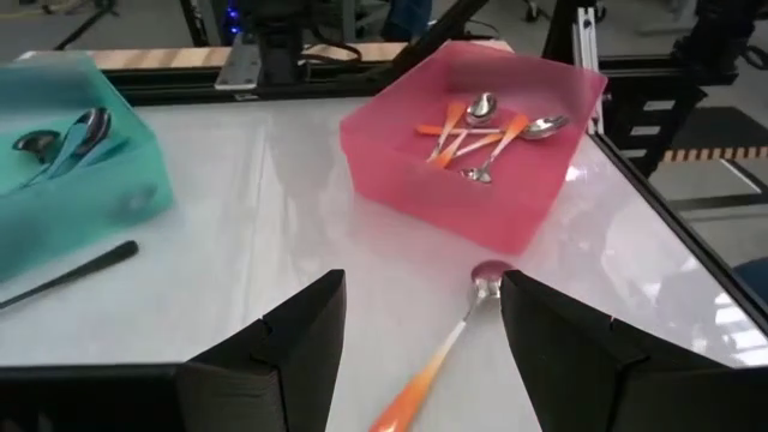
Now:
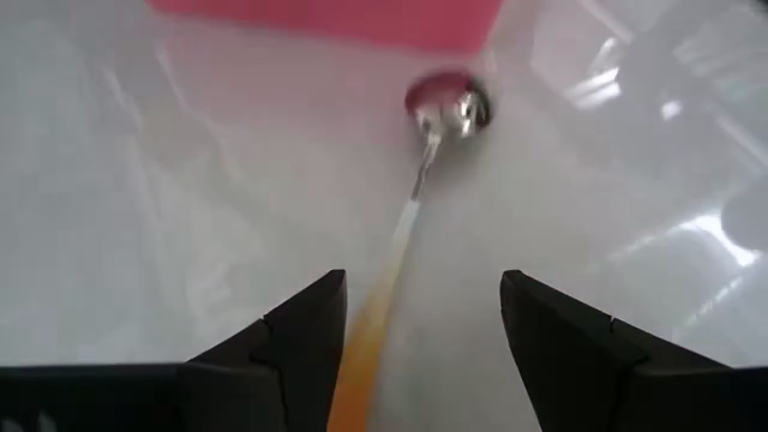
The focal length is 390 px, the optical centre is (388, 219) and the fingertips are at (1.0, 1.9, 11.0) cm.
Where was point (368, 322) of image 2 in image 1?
[414, 387]
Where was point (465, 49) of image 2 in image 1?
[512, 252]
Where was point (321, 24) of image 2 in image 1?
[437, 221]
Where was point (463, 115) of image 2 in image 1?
[499, 286]
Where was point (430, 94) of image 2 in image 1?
[485, 271]
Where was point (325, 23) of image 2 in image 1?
[440, 221]
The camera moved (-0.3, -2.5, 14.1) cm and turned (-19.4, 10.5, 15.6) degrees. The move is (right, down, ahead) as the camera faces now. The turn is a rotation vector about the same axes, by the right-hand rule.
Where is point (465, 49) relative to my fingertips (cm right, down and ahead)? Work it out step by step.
Same point in image 1: (512, 252)
Lens distortion: small
Without the rotation = (512, 252) rotated by (19.4, -10.5, -15.6) degrees = (427, 95)
Disparity in y = 95 − 49 = 46 px
Pixels from centre = 95 − 219 = -124 px
Depth = (focal length × move down − pixels from centre × move ahead) / disparity = (390 × (-2.5) − (-124) × 14.1) / 46 = (-975 − (-1748.4)) / 46 = 773.4 / 46 = 16.8 cm
Right of the camera = (x − centre x) × depth / focal length = (465 − 388) × 16.8 / 390 = 3.3 cm
Down from the camera = (y − centre y) × depth / focal length = (49 − 219) × 16.8 / 390 = -7.3 cm
Offset = (right, down, depth) − fingertips = (3.3, -7.3, 16.8) − (1.0, 1.9, 11.0) = (2.3, -9.2, 5.8) cm
If I closed now, would that point be between the fingertips? no
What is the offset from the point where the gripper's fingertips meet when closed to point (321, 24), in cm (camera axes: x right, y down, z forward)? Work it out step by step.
Same point in image 1: (437, 221)
Lens distortion: small
Without the rotation = (437, 221) rotated by (19.4, -10.5, -15.6) degrees = (346, 81)
Disparity in y = 81 − 24 = 57 px
Pixels from centre = 81 − 219 = -138 px
Depth = (focal length × move down − pixels from centre × move ahead) / disparity = (390 × (-2.5) − (-138) × 14.1) / 57 = (-975 − (-1945.8)) / 57 = 970.8 / 57 = 17.0 cm
Right of the camera = (x − centre x) × depth / focal length = (321 − 388) × 17.0 / 390 = -2.9 cm
Down from the camera = (y − centre y) × depth / focal length = (24 − 219) × 17.0 / 390 = -8.5 cm
Offset = (right, down, depth) − fingertips = (-2.9, -8.5, 17.0) − (1.0, 1.9, 11.0) = (-3.9, -10.4, 6.0) cm
If I closed now, would that point be between the fingertips? no
